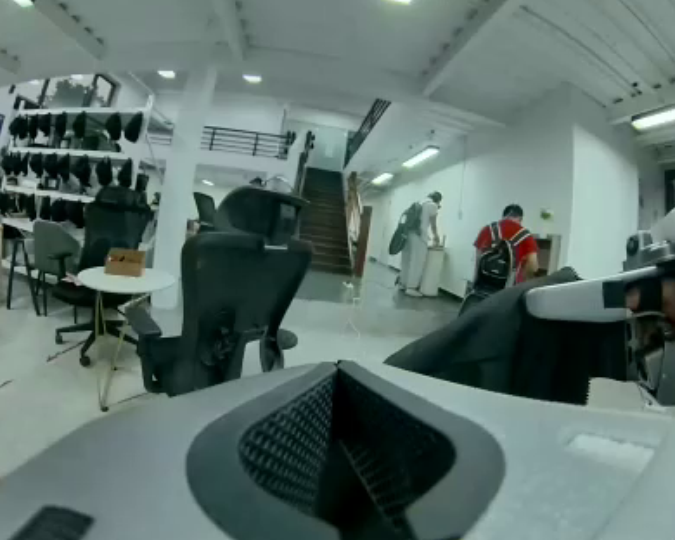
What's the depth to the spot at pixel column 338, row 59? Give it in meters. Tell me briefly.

The depth is 2.29 meters.

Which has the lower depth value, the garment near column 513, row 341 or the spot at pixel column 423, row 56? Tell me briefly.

The garment near column 513, row 341 is in front.

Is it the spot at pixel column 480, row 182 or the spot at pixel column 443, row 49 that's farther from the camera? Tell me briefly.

The spot at pixel column 480, row 182, it's more distant.

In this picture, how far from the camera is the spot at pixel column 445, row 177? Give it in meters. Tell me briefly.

4.09 meters, roughly.

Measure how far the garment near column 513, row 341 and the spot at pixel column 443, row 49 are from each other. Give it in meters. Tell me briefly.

I get 2.78 meters.

